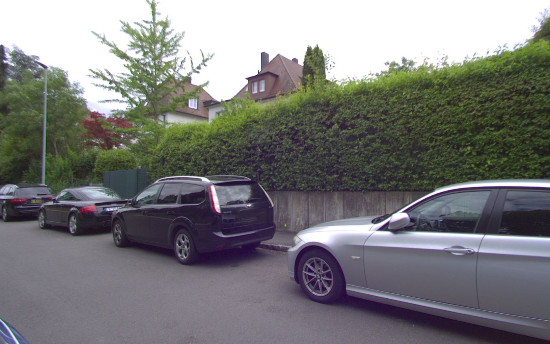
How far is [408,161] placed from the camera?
6736 mm

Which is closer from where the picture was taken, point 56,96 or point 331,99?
point 331,99

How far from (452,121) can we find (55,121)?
25003 mm

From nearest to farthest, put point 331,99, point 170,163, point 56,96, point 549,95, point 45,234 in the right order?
point 549,95
point 331,99
point 45,234
point 170,163
point 56,96

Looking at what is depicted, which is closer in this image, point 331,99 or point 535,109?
point 535,109

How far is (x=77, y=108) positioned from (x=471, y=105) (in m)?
26.3

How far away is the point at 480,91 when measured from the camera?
6083mm

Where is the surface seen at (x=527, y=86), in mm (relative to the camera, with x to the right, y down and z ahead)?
(4232, -1388, 5550)

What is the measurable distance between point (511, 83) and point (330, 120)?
4159mm

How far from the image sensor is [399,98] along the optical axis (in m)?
7.10

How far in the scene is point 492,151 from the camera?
579 centimetres

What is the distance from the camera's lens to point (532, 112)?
5.41 meters

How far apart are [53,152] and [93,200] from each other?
19392mm

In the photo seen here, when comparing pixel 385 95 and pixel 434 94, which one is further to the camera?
pixel 385 95

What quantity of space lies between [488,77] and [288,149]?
4715mm

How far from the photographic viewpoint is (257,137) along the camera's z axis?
31.4 ft

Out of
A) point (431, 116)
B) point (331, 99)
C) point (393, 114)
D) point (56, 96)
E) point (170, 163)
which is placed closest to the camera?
point (431, 116)

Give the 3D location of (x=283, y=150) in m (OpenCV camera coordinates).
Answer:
(0.24, -0.56, 8.81)

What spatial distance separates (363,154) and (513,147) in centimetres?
270

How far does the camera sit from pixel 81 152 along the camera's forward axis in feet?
88.3

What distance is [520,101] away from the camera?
5.50m

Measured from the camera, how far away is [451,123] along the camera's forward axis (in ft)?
20.3

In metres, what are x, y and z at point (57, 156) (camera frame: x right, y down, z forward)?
(-15.48, -1.09, 24.29)
